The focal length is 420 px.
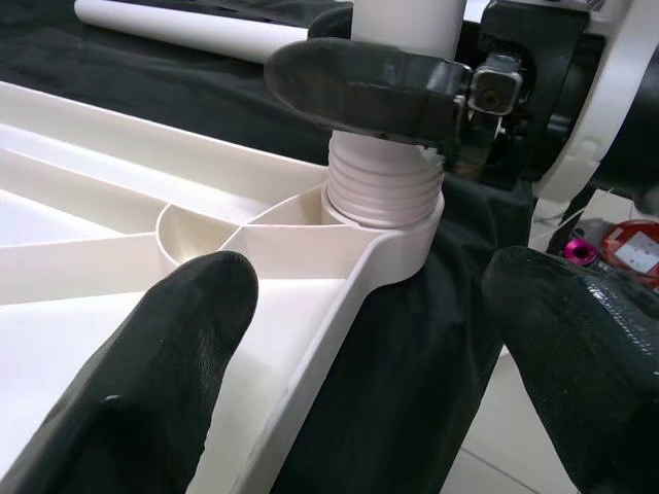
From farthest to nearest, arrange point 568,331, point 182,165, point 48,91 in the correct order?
point 48,91 → point 182,165 → point 568,331

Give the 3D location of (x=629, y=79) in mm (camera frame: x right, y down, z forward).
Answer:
(76, -42, 108)

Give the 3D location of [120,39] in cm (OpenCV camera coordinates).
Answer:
(-20.5, -19.1, 39.4)

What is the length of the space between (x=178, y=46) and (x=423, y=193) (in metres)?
0.33

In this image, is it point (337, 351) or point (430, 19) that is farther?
point (337, 351)

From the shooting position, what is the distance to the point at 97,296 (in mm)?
176

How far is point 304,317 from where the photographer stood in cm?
17.3

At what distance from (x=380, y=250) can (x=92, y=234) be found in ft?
0.47

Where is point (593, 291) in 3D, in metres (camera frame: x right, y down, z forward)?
(0.042, 0.008, 0.069)

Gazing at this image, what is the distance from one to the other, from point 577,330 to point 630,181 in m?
0.08

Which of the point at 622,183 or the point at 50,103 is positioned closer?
the point at 622,183

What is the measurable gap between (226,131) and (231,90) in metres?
0.05

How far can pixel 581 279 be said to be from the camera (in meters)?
0.07

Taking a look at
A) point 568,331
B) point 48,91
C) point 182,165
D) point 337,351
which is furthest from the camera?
point 48,91

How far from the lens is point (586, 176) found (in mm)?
126

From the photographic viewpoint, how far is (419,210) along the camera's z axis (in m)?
0.18

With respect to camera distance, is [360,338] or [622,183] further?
[360,338]

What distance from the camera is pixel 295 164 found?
21.4 cm

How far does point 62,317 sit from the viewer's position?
0.550 ft

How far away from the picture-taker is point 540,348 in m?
0.08

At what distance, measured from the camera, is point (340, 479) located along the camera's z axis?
0.14m

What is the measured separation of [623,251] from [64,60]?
1091 millimetres

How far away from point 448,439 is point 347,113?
14.5cm
